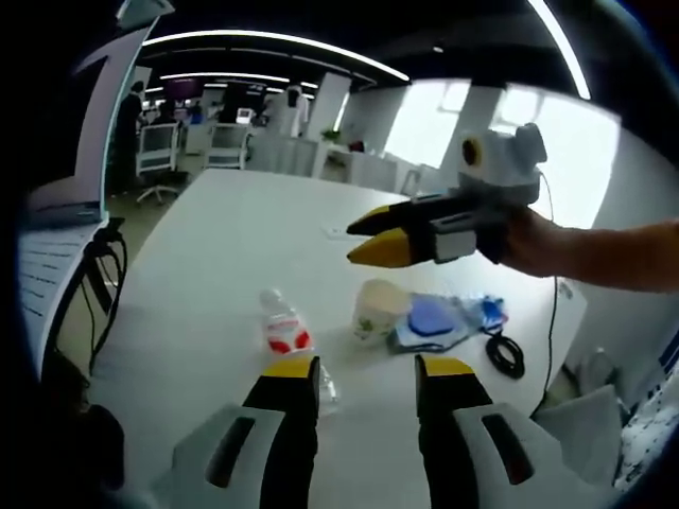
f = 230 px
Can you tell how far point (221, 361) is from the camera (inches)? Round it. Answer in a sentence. Point (221, 361) has a depth from the camera of 8 in.
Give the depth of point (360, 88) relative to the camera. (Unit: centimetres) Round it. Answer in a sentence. The z-distance from the camera to point (360, 88) is 474 cm.
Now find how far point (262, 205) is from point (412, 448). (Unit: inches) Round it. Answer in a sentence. Measured point to point, point (412, 448) and point (262, 205) are 26 in apart.
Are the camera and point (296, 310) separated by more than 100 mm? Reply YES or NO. YES
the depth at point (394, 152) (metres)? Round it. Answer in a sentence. The estimated depth of point (394, 152) from the camera is 4.00 m.
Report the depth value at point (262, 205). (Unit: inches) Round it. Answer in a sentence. From the viewpoint of this photo, point (262, 205) is 24 in away.
